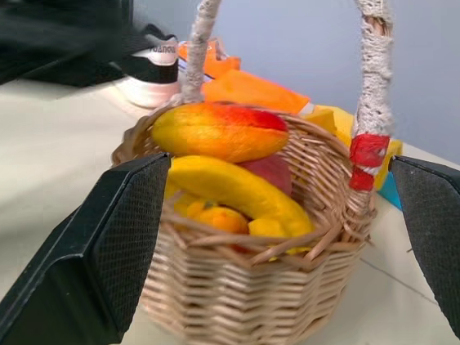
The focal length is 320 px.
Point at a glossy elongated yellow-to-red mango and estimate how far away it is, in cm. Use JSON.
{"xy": [220, 131], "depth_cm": 25.4}
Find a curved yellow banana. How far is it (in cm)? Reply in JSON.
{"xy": [236, 193], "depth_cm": 25.7}
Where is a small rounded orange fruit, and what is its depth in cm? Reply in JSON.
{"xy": [221, 219], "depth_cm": 23.6}
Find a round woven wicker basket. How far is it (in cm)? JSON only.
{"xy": [236, 283], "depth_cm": 17.8}
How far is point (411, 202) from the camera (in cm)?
9.0
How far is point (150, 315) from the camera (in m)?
0.216
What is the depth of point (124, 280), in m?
0.067
